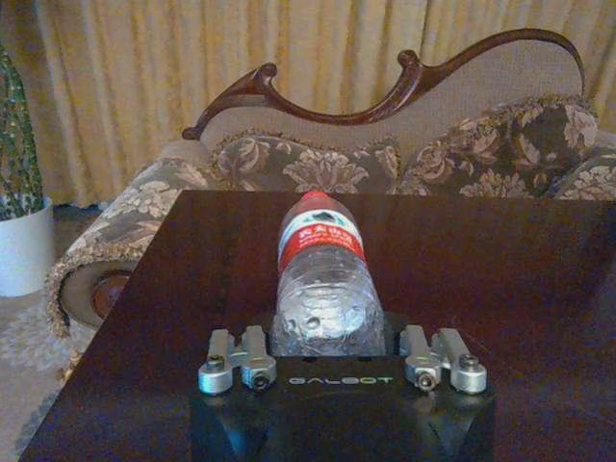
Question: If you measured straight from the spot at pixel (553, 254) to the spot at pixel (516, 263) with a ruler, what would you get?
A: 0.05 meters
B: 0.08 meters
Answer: A

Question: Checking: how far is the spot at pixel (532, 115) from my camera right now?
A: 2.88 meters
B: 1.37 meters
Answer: B

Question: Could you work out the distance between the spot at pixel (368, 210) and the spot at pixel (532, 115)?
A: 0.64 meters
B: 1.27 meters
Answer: B

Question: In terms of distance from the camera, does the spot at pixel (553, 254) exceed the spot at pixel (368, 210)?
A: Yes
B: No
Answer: B

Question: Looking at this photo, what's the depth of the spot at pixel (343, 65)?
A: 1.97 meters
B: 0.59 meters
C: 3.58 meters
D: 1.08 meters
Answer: A

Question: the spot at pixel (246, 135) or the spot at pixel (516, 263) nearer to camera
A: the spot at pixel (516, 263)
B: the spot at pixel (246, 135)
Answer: A

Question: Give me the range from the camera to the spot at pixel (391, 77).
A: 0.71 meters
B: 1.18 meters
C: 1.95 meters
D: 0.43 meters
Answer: C

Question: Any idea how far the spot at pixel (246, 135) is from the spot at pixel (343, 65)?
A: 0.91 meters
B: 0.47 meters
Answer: A

